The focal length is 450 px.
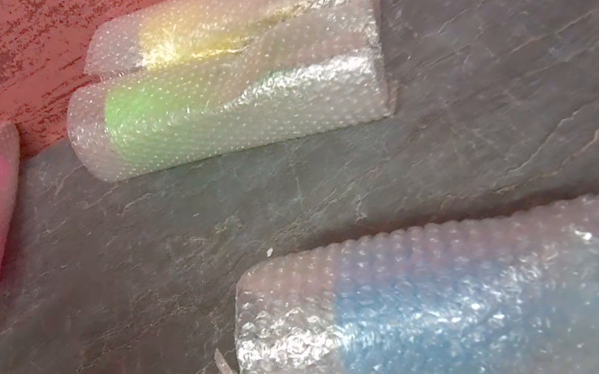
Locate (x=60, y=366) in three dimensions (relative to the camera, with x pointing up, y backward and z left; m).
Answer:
(-0.160, -0.398, 0.230)

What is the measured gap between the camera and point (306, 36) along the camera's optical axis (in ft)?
1.287

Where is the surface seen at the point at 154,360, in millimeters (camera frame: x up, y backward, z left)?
(-139, -364, 124)

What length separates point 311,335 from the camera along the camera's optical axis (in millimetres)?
231

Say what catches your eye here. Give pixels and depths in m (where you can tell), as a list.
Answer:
- green glass (173, 124)
- bubble wrap sleeve (523, 327): 0.214 m
- yellow glass (208, 40)

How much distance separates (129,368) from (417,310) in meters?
0.268

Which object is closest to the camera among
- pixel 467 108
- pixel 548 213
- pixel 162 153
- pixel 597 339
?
pixel 597 339

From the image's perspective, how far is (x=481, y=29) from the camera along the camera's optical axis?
423mm

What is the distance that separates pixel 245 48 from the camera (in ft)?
1.416

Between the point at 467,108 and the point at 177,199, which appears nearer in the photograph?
the point at 467,108

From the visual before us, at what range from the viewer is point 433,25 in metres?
0.447

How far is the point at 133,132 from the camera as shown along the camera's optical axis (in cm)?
42.2

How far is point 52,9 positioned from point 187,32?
0.184 metres

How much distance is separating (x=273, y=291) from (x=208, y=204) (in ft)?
0.687

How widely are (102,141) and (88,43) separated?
182 millimetres

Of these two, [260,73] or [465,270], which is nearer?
[465,270]

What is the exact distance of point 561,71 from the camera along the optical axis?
14.58 inches

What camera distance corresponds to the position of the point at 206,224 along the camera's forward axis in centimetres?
42.4
